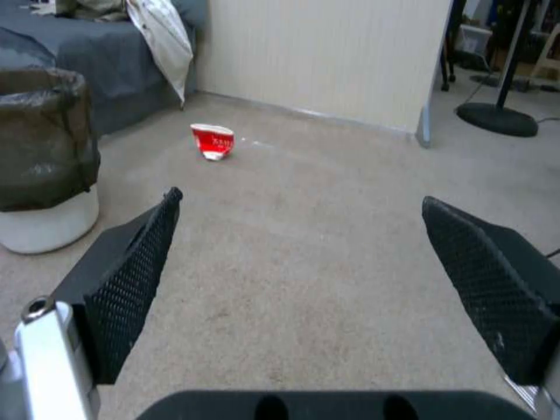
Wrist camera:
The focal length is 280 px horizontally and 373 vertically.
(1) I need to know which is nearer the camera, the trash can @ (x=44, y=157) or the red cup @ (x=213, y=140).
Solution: It's the trash can.
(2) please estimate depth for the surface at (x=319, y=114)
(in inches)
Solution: I'd estimate 57.7 in.
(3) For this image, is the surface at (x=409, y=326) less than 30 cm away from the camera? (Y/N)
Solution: N
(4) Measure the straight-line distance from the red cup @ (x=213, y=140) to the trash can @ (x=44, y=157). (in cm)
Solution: The distance is about 51.5 cm.
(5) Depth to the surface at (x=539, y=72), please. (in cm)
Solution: 310.2 cm.
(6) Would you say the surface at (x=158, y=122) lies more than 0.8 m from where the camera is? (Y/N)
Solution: Y
